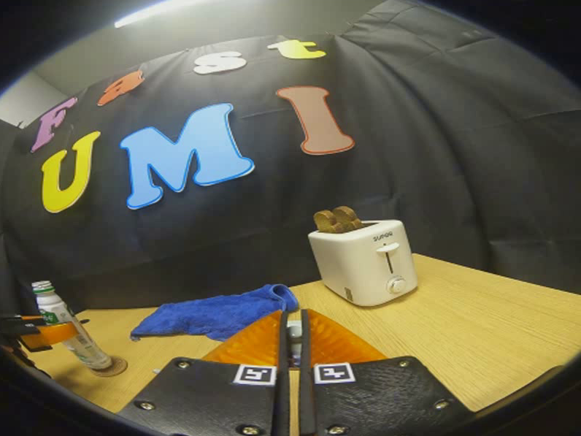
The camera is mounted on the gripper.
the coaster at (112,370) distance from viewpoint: 0.219 meters
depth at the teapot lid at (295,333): 0.110 meters
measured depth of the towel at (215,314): 0.449 meters
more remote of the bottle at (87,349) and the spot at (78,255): the spot at (78,255)
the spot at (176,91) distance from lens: 0.562 meters
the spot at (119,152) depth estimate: 0.542 meters
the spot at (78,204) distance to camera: 0.539 meters
